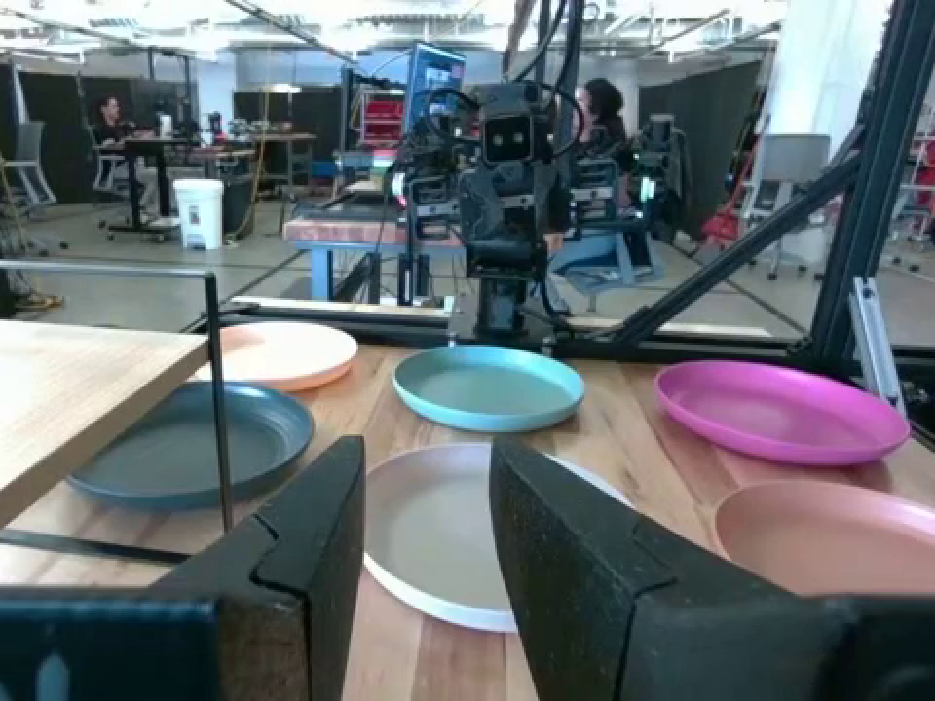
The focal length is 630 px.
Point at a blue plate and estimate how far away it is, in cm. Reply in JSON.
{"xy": [480, 388], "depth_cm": 64.7}
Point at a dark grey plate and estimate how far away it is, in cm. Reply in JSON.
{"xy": [154, 470], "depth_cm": 49.0}
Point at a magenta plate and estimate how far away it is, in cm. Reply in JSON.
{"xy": [774, 411], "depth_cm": 60.8}
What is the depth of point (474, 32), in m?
5.17
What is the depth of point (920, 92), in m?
0.59
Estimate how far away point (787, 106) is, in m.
4.30
